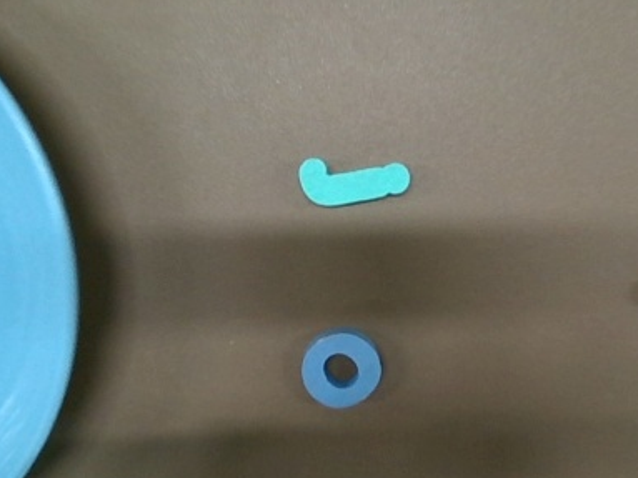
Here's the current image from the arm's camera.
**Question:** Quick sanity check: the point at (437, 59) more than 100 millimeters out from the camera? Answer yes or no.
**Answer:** Yes.

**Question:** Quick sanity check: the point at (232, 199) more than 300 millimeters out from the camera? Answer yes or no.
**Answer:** No.

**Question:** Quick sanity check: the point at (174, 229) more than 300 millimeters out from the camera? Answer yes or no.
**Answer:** No.

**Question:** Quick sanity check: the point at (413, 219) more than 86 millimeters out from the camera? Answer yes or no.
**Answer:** Yes.

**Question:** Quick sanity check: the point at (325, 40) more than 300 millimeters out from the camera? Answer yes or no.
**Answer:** No.

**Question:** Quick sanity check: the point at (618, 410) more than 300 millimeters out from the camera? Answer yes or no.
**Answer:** No.

